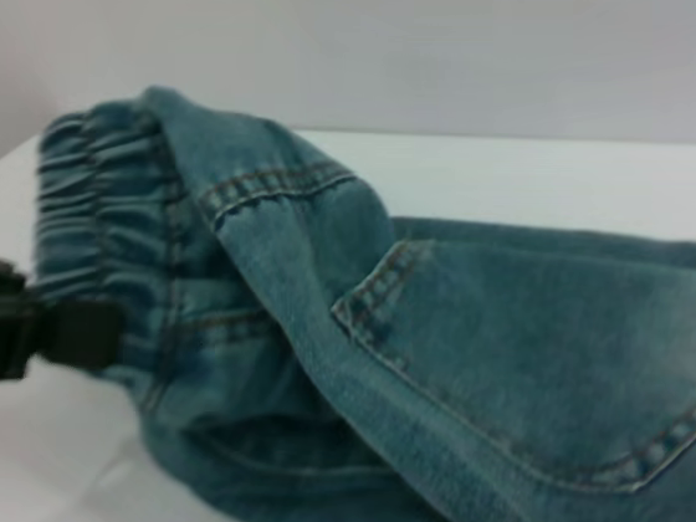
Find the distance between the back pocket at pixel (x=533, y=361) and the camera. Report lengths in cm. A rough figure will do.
Approx. 28 cm.

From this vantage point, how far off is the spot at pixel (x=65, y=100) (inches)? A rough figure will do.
Approx. 26 in.

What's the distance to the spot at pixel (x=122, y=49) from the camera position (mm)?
Approx. 561 mm.

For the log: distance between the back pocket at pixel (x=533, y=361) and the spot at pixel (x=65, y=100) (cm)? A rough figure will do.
Approx. 52 cm.

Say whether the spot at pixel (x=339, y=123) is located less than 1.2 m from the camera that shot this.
Yes.

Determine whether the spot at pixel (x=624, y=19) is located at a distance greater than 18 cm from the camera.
Yes.

